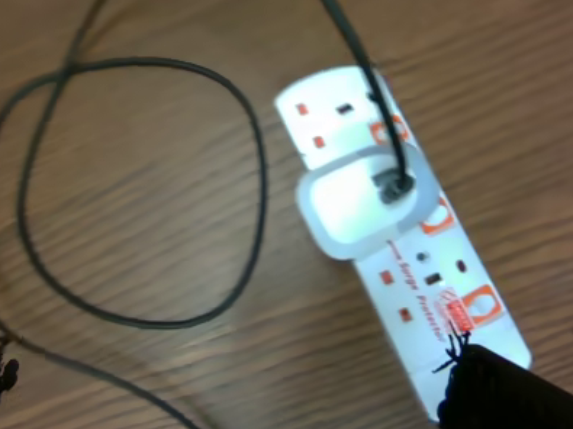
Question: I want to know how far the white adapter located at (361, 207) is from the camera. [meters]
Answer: 0.244

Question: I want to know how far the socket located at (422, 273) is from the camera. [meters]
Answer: 0.274

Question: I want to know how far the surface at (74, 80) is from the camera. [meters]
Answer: 0.311

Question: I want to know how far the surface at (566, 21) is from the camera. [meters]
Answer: 0.311

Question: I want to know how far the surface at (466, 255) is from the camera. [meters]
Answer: 0.278

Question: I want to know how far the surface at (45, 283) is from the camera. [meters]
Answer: 0.300

